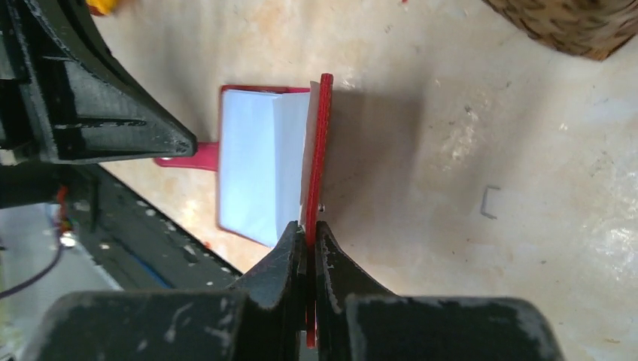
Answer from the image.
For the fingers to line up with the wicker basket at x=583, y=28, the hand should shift 3.0 in to the right.
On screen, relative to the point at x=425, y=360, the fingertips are higher.
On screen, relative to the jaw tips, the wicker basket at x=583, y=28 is higher.
